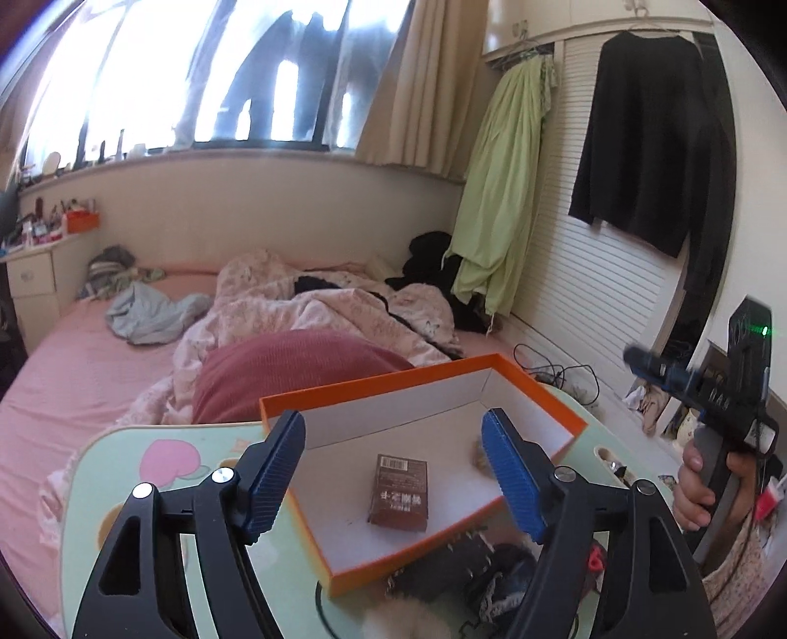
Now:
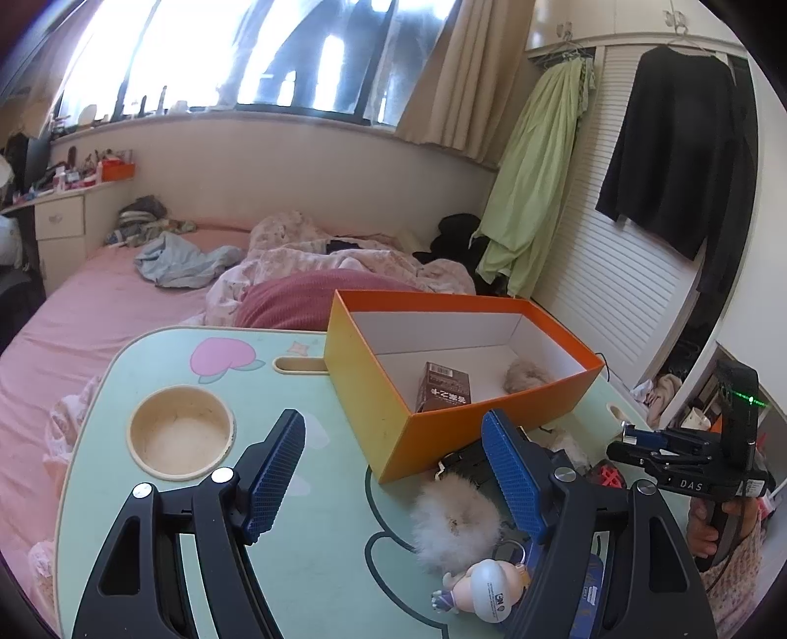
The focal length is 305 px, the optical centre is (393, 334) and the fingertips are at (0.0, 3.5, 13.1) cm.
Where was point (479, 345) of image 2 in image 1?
[445, 409]
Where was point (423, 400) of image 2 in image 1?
[371, 508]
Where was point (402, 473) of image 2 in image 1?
[352, 587]
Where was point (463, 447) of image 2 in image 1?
[415, 561]
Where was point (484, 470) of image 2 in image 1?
[437, 582]
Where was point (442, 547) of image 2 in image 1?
out of view
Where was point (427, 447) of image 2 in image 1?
[371, 573]
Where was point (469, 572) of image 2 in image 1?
out of view
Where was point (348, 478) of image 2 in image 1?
[298, 597]
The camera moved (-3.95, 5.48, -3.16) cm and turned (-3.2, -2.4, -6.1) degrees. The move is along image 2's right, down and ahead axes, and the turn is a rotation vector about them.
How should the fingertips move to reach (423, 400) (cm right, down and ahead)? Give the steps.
Same point in image 1: (371, 508)
Lens distortion: too large to triangulate
Estimated depth ≈ 21.6 cm
Right of the camera = (x − centre x) × depth / focal length = (423 − 393) × 21.6 / 305 = 2.1 cm
Down from the camera = (y − centre y) × depth / focal length = (400 − 334) × 21.6 / 305 = 4.7 cm
From the fingertips = (right, down, depth) − fingertips = (2.1, 4.7, 21.6) − (0.0, 3.5, 13.1) = (2.1, 1.2, 8.5) cm
Is that point where the fingertips would close? no
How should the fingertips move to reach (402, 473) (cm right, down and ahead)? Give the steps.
Same point in image 1: (352, 587)
Lens distortion: too large to triangulate
Estimated depth ≈ 17.1 cm
Right of the camera ≈ 0.5 cm
Down from the camera ≈ 8.4 cm
From the fingertips = (right, down, depth) − fingertips = (0.5, 8.4, 17.1) − (0.0, 3.5, 13.1) = (0.5, 4.9, 4.0) cm
Is that point where the fingertips would close? no
